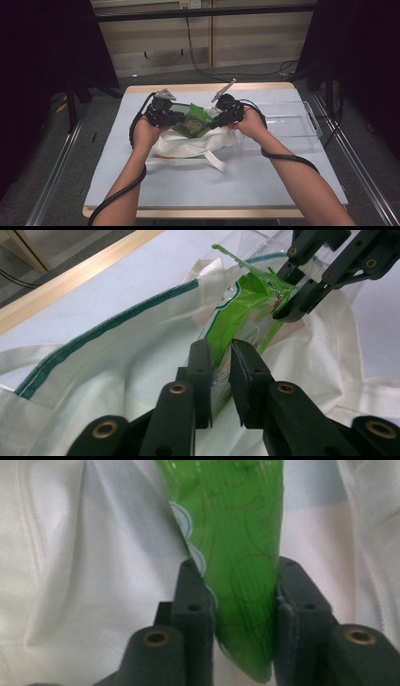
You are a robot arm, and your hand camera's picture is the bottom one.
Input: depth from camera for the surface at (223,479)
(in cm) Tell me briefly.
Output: The camera sees the surface at (223,479) at a depth of 8 cm.
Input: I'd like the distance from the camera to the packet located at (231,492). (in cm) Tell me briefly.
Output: The packet located at (231,492) is at a depth of 8 cm.
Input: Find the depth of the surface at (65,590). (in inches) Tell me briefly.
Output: Seen from the camera, the surface at (65,590) lies at a depth of 6 in.
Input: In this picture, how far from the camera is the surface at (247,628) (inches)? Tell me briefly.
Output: The distance from the camera to the surface at (247,628) is 3 in.
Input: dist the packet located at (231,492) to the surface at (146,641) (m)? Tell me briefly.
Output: The packet located at (231,492) and the surface at (146,641) sit about 0.04 m from each other.
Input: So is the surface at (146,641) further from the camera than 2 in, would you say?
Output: Yep.
